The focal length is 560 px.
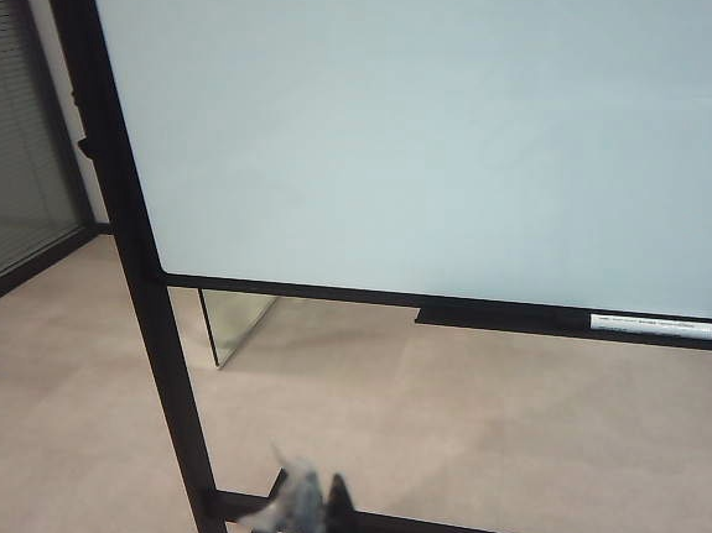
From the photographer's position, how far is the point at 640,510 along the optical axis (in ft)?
3.691

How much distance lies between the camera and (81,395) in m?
1.610

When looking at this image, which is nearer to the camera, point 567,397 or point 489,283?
point 489,283

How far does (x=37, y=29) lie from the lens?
2369 mm

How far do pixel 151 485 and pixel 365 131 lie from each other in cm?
109.7

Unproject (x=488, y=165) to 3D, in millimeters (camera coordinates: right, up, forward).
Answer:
(117, 90, 494)

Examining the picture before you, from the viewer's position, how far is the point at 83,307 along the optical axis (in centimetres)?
207.6

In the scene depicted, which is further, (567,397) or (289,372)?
(289,372)

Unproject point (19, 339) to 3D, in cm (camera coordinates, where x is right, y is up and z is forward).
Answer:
(-111.1, -24.2, 190.5)

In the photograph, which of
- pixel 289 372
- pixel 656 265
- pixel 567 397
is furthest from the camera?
pixel 289 372

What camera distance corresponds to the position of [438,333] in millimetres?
1742

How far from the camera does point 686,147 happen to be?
0.445 meters

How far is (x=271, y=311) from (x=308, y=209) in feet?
4.707

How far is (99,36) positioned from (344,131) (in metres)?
0.234

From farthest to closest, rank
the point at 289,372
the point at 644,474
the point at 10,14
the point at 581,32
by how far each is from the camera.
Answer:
the point at 10,14, the point at 289,372, the point at 644,474, the point at 581,32

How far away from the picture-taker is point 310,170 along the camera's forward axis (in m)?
0.540

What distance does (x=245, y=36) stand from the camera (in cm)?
49.7

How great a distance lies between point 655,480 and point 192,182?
1.146m

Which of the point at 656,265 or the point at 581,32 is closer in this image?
the point at 581,32

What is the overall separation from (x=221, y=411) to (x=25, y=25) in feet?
6.044

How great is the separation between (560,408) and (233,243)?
1101 millimetres

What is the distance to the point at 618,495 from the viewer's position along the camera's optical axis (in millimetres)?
1161

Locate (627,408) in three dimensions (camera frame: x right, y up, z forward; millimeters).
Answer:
(677, -356, 1385)
